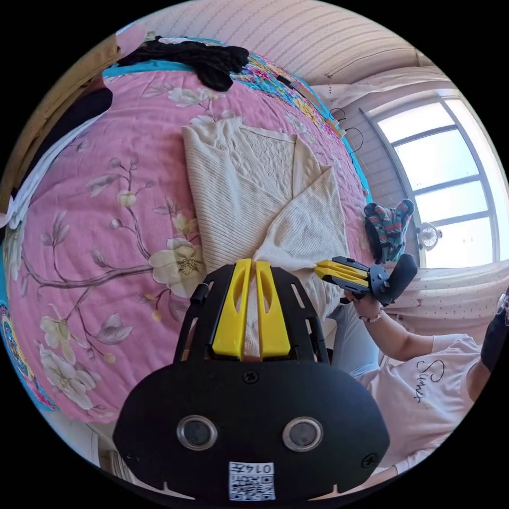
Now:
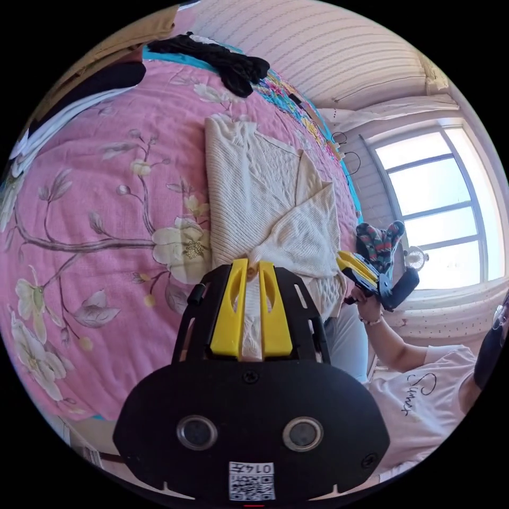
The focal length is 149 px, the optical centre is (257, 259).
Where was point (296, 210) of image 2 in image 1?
[293, 204]
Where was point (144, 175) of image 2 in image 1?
[131, 205]
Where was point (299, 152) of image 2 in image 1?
[293, 138]
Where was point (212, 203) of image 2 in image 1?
[198, 219]
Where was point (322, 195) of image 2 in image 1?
[322, 182]
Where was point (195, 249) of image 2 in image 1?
[190, 265]
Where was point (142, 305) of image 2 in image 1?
[151, 320]
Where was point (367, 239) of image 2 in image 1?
[376, 220]
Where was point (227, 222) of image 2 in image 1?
[215, 235]
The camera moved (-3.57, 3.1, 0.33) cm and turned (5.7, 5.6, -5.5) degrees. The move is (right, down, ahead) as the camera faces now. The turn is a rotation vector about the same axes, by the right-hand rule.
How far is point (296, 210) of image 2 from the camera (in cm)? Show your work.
Match in image 1: (293, 204)
Lens distortion: small
Without the rotation = (293, 204) rotated by (-5.7, -5.6, 5.5) degrees = (281, 224)
Shift in x = 281 − 296 = -15 px
Pixels from centre = 281 − 257 = 24 px
Depth = (focal length × move right − pixels from centre × move ahead) ÷ shift = (149 × (-3.57) − 24 × 0.33) ÷ (-15) = (-531.93 − 7.92) ÷ (-15) = -539.85 ÷ (-15) = 36.0 cm
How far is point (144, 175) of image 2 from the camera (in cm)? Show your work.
Match in image 1: (131, 205)
Lens distortion: too large to triangulate
Estimated depth ≈ 14.2 cm
